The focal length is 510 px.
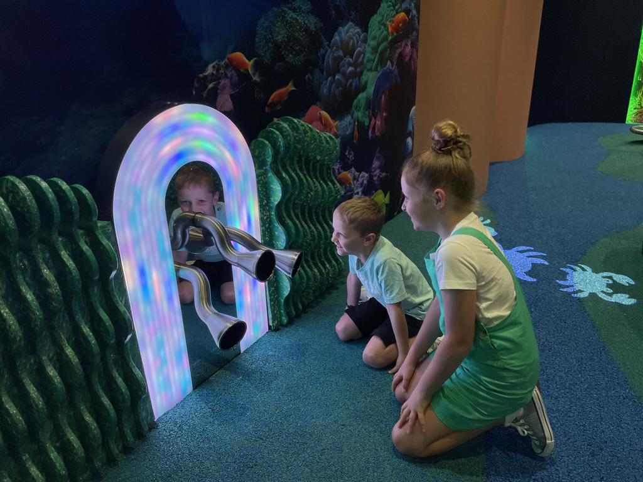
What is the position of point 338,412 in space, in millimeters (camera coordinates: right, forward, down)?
(55, 1694, 568)

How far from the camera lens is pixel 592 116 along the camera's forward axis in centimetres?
718

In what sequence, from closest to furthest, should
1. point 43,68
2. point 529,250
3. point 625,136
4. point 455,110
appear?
point 43,68
point 529,250
point 455,110
point 625,136

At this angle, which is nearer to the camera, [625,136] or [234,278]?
[234,278]

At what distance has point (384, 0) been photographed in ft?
9.86

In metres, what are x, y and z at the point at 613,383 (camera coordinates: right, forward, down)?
(1.03, 1.80, 0.50)

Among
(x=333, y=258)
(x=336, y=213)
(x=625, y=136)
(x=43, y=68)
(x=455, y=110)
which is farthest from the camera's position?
(x=625, y=136)

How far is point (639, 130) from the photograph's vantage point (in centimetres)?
528

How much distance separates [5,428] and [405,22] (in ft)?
10.0

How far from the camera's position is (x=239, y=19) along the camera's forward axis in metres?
1.90

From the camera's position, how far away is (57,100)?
130 centimetres

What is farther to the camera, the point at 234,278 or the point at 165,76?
the point at 234,278

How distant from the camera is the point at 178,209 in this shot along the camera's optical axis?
5.30 ft

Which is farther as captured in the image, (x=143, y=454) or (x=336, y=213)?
(x=336, y=213)

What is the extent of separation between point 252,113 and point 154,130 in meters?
0.68

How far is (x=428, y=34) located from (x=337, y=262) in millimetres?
1891

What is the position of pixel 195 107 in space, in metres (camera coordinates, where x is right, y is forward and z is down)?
(-0.39, 1.58, -0.42)

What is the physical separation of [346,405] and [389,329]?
358mm

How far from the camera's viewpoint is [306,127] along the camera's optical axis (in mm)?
2131

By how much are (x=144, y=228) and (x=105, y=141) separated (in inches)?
10.4

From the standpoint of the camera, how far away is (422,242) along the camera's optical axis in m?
3.11

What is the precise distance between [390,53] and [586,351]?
2.08 m

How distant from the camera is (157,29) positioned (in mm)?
1536
